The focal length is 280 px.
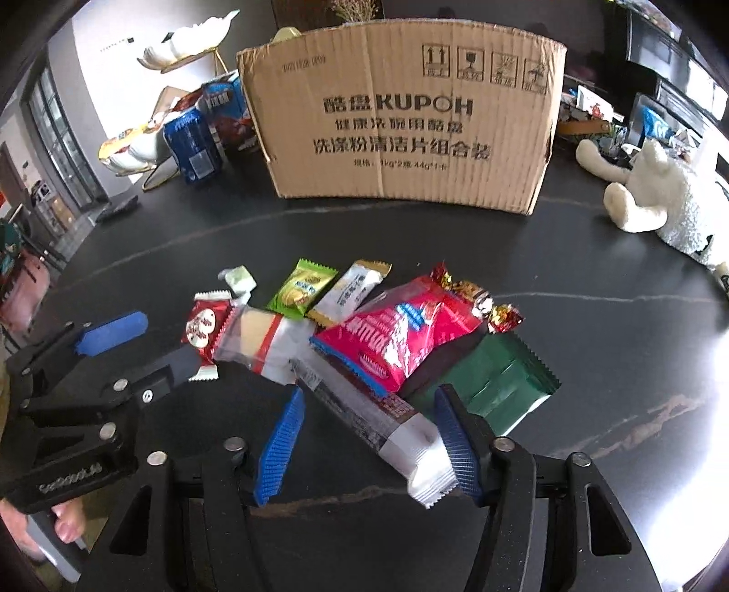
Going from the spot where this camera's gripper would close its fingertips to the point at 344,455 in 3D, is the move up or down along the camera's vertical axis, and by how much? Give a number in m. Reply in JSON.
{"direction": "down", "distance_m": 0.034}

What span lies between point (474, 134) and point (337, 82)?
98mm

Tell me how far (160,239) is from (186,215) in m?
0.04

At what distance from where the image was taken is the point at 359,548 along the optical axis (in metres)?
0.10

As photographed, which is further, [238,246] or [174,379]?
[238,246]

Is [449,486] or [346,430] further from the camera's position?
[346,430]

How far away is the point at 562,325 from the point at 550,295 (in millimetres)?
24

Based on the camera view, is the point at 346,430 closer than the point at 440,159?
Yes

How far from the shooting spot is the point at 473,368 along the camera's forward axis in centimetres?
13.2

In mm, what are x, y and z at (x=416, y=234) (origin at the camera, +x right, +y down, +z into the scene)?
(36, -60, 204)

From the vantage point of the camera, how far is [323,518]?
109 mm

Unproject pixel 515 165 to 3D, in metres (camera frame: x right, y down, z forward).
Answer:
(0.107, -0.107, 0.163)

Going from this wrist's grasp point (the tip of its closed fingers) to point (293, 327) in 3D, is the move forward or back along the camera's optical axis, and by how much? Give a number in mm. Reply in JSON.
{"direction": "forward", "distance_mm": 35}

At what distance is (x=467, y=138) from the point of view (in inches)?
6.16

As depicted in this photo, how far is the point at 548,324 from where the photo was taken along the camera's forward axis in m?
0.15

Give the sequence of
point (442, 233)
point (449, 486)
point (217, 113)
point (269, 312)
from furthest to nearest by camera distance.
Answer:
1. point (217, 113)
2. point (442, 233)
3. point (269, 312)
4. point (449, 486)

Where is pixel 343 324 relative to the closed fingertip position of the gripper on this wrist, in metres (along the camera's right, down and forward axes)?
(-0.014, -0.031, 0.016)

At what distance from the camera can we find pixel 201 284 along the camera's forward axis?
204mm

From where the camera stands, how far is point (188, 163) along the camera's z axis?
0.28 metres

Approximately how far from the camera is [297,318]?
0.545ft

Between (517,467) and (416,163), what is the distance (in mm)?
199

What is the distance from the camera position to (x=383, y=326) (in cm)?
13.0

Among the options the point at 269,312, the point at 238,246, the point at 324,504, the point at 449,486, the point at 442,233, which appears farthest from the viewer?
the point at 238,246

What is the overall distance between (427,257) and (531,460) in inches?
5.97

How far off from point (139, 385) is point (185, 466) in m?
0.05

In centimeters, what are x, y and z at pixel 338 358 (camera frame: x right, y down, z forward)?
(-1.5, 2.1, 13.4)

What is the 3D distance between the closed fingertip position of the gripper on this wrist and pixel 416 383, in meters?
0.03
